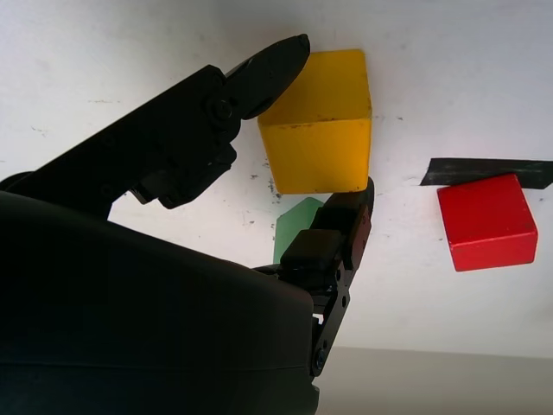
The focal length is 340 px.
Give me the depth of the yellow block at x=319, y=120.
It's 0.137 metres away.
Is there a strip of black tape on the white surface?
Yes, there is a black strip on the surface.
Give me the range from the camera to the spot at pixel x=40, y=60.
0.177 metres or so.
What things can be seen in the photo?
A black gripper, a yellow block, a red block, a green block and a black strip on a white surface.
How far does the spot at pixel x=40, y=60 sit from the spot at pixel x=277, y=228?
Straight line: 0.188 metres.
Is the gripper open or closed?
Open, around a block
Taking depth into account, what's the distance between the yellow block at x=319, y=120 and the spot at pixel x=429, y=403?
I'd say 1.102 metres.
